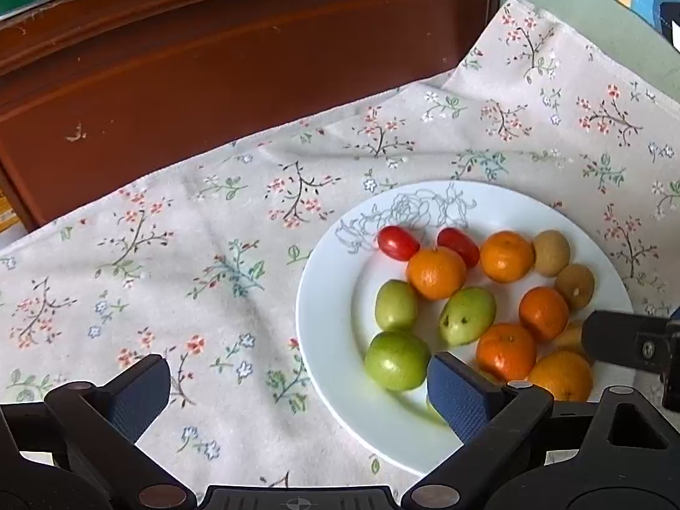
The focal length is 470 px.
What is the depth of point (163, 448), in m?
0.224
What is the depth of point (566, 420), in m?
0.082
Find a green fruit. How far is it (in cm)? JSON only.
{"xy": [398, 359], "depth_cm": 21.6}
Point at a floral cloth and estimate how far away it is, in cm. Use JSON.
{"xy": [182, 265], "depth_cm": 30.2}
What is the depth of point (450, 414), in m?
0.118
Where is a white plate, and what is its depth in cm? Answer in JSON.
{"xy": [346, 271], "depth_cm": 27.6}
